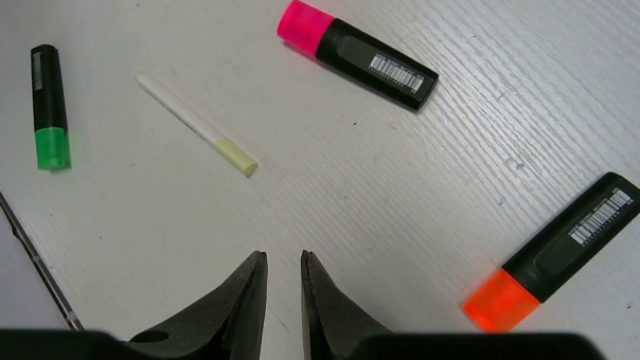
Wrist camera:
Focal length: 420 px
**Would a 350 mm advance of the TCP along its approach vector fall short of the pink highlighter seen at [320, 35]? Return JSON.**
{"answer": false}

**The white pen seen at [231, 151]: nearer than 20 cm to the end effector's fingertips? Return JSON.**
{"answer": true}

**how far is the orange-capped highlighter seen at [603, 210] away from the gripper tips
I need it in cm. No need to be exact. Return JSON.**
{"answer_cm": 17}

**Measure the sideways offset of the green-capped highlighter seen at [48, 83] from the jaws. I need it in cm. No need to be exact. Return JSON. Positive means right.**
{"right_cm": -21}

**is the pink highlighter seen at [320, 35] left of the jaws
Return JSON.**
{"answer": false}

